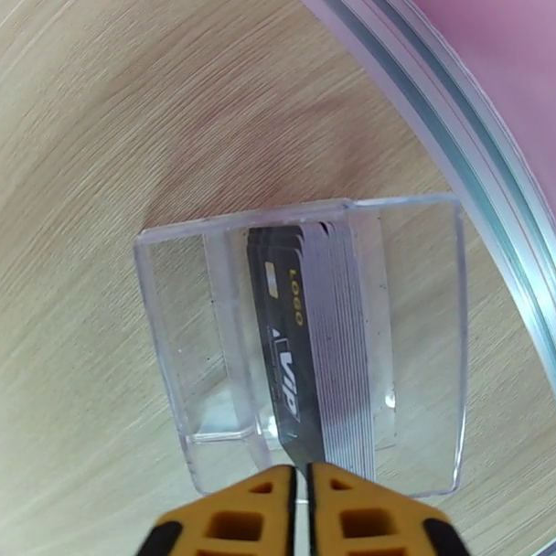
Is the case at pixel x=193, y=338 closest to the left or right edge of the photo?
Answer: Left.
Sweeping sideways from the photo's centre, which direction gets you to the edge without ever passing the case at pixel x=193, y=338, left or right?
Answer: Right.
